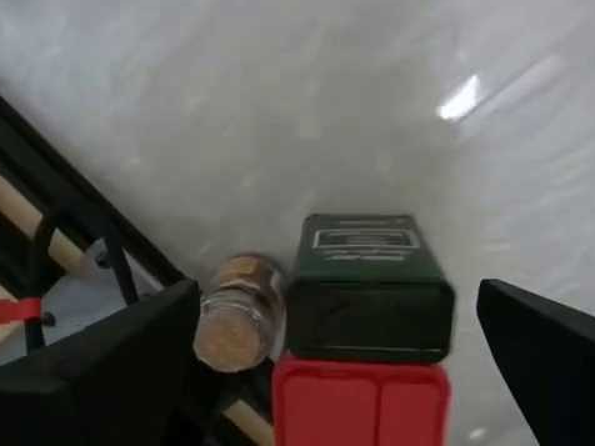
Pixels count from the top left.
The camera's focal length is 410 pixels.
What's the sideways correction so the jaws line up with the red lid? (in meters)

0.010 m right.

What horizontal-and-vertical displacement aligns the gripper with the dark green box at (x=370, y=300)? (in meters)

0.014 m right; 0.019 m down.

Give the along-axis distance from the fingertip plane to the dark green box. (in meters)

0.030 m.

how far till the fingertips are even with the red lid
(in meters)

0.029 m.

